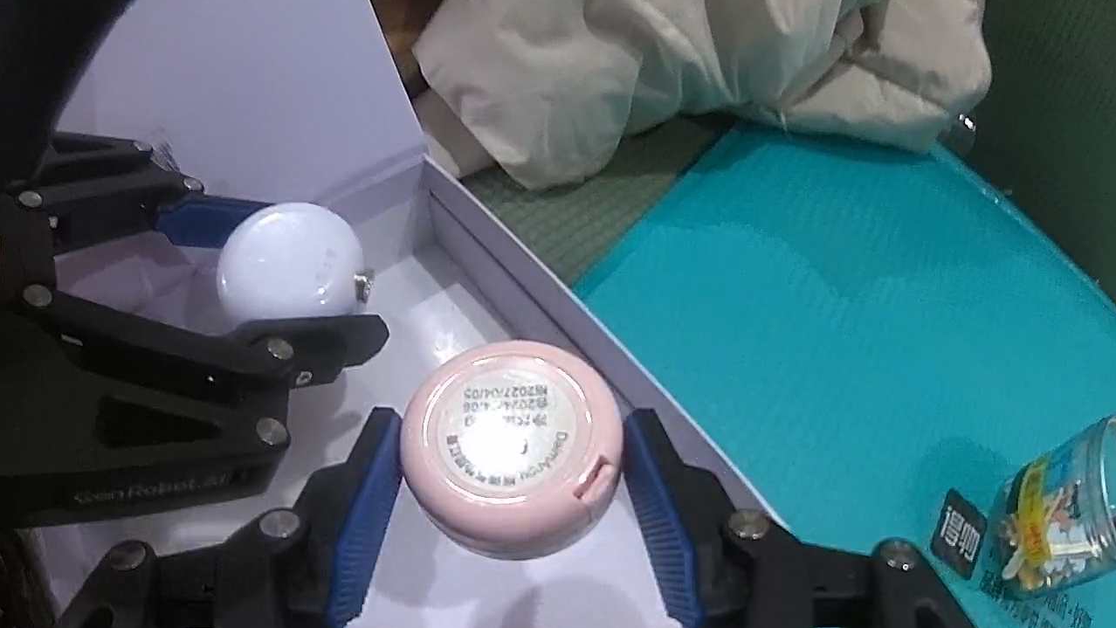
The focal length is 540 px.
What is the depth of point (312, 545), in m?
0.072
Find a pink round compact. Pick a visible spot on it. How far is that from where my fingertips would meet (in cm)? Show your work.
Where the fingertips would meet: pixel (516, 426), depth ≈ 12.9 cm
Pink round compact: pixel (508, 449), depth ≈ 9.2 cm
Ahead = object depth - fingertip depth = 9.2 - 12.9 = -3.7 cm
Right of the fingertips ≈ -0.2 cm
Down from the fingertips ≈ -0.6 cm
Total distance = √(ahead² + right² + down²) = √((-3.7)² + (-0.2)² + (-0.6)²) = 3.8 cm
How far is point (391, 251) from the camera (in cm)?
25.1
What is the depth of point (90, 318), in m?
0.080
